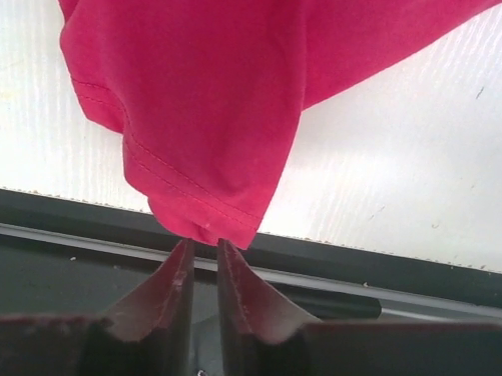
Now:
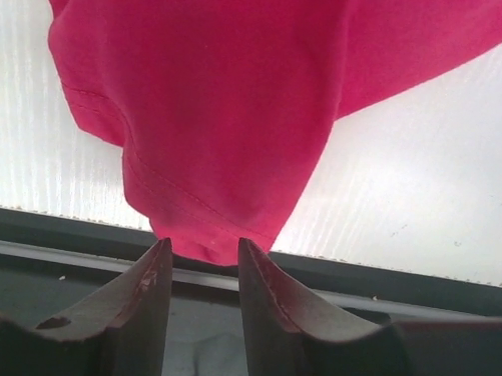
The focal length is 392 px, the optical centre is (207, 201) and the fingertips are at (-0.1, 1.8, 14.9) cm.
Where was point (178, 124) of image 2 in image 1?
[168, 110]
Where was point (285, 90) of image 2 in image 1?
[259, 80]
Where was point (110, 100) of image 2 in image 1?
[111, 91]
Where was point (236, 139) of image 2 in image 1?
[220, 124]
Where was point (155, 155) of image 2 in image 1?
[149, 137]
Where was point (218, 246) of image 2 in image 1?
[210, 224]
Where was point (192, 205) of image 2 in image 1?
[182, 182]
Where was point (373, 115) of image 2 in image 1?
[343, 102]
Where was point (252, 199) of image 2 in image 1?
[236, 178]
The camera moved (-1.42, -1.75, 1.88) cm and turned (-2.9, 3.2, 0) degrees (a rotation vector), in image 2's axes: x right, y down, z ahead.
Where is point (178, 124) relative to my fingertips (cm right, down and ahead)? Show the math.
Same point in image 1: (168, 110)
Lens distortion: small
Without the rotation = (168, 110) rotated by (2.9, -3.2, 0) degrees = (145, 88)
Shift in y = 88 − 124 = -36 px
Pixels from centre = 88 − 201 = -113 px
Depth = (focal length × move down − pixels from centre × move ahead) / shift = (392 × (-1.75) − (-113) × 1.88) / (-36) = (-686 − (-212.44)) / (-36) = -473.56 / (-36) = 13.2 cm
Right of the camera = (x − centre x) × depth / focal length = (178 − 207) × 13.2 / 392 = -1.0 cm
Down from the camera = (y − centre y) × depth / focal length = (124 − 201) × 13.2 / 392 = -2.6 cm
Offset = (right, down, depth) − fingertips = (-1.0, -2.6, 13.2) − (-0.1, 1.8, 14.9) = (-0.9, -4.4, -1.7) cm
Between the fingers? no
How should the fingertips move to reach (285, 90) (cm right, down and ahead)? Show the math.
Same point in image 1: (259, 80)
Lens distortion: small
Without the rotation = (259, 80) rotated by (2.9, -3.2, 0) degrees = (238, 59)
Shift in x = 238 − 285 = -47 px
Pixels from centre = 238 − 207 = 31 px
Depth = (focal length × move right − pixels from centre × move ahead) / shift = (392 × (-1.42) − 31 × 1.88) / (-47) = (-556.64 − 58.28) / (-47) = -614.92 / (-47) = 13.1 cm
Right of the camera = (x − centre x) × depth / focal length = (285 − 207) × 13.1 / 392 = 2.6 cm
Down from the camera = (y − centre y) × depth / focal length = (90 − 201) × 13.1 / 392 = -3.7 cm
Offset = (right, down, depth) − fingertips = (2.6, -3.7, 13.1) − (-0.1, 1.8, 14.9) = (2.7, -5.5, -1.8) cm
Between the fingers? no
